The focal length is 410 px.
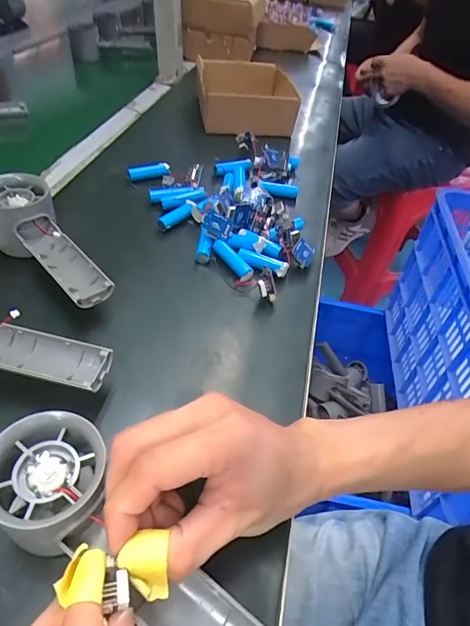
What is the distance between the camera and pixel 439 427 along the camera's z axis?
28.5cm

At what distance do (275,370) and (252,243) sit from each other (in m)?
0.136

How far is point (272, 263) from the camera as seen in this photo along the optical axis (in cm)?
39.2

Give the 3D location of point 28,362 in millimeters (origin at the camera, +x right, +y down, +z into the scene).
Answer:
(-144, 34, 283)

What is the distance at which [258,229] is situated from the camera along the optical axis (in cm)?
42.7

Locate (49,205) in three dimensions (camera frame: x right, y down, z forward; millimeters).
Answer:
(-168, -97, 369)

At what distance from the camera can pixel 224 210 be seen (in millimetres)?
417

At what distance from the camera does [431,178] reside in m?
1.122

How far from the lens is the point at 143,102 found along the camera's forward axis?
660 mm

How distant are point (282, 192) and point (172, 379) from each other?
11.39 inches

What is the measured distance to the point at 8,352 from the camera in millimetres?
284

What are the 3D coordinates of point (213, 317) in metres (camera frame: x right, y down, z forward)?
(-0.018, 0.004, 0.351)

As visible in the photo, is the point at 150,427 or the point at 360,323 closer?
the point at 150,427

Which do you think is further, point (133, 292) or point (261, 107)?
point (261, 107)

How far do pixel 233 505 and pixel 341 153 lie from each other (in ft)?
3.402

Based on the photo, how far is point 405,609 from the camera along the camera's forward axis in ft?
1.044

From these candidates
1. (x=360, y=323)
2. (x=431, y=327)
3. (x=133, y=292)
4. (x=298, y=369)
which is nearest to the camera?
(x=298, y=369)

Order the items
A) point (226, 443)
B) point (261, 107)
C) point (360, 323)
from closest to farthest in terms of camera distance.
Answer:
point (226, 443), point (261, 107), point (360, 323)

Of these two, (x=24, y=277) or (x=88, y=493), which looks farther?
(x=24, y=277)

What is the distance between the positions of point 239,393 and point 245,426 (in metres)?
0.116

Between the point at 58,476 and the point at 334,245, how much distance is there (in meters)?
1.311

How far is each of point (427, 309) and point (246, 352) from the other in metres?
0.537

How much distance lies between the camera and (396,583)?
335 millimetres
